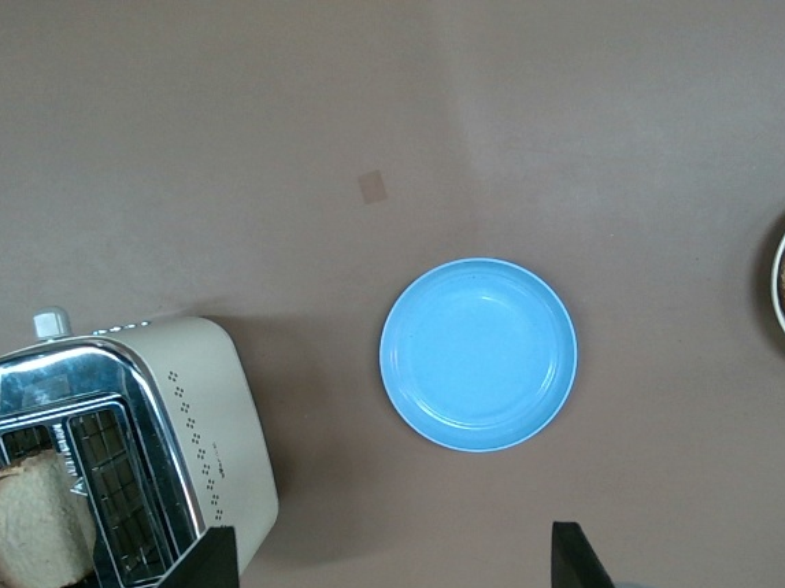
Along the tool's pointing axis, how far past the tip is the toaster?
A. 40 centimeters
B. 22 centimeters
B
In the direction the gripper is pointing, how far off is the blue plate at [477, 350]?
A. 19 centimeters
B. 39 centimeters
B
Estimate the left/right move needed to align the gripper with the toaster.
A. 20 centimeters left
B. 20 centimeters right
A
